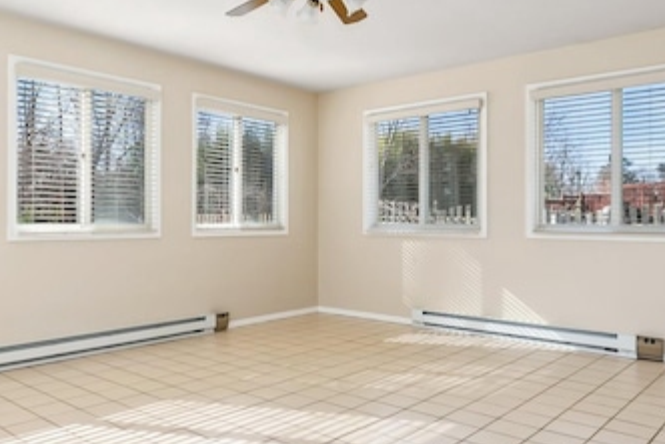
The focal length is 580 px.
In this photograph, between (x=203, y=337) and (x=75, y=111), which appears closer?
(x=75, y=111)

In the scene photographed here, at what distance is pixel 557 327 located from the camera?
5661mm

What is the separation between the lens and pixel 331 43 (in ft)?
17.1

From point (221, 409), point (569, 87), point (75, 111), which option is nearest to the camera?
point (221, 409)

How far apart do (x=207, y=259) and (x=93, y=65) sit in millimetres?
2162

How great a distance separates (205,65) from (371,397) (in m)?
3.67

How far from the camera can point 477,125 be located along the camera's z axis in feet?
20.2

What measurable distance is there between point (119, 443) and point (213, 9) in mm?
3073

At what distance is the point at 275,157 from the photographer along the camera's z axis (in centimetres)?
686

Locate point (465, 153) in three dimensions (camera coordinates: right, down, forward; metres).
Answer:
(1.33, -0.71, 6.26)

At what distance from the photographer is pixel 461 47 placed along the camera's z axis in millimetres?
5499

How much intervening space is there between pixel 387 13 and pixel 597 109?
2275mm

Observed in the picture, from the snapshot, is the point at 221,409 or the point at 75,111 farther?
the point at 75,111

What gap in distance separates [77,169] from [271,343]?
238 centimetres

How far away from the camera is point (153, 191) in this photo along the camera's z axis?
536cm

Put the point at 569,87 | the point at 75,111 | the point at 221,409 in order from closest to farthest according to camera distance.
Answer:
1. the point at 221,409
2. the point at 75,111
3. the point at 569,87

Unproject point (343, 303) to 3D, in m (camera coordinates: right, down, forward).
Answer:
(0.10, 0.98, 7.12)

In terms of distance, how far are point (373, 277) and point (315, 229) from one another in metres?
0.98

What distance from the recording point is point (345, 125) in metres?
7.08

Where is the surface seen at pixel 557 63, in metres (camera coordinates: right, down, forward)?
(2.01, -1.45, 5.68)

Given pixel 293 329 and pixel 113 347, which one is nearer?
pixel 113 347

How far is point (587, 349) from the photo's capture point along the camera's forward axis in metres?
5.48

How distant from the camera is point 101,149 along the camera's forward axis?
4932mm
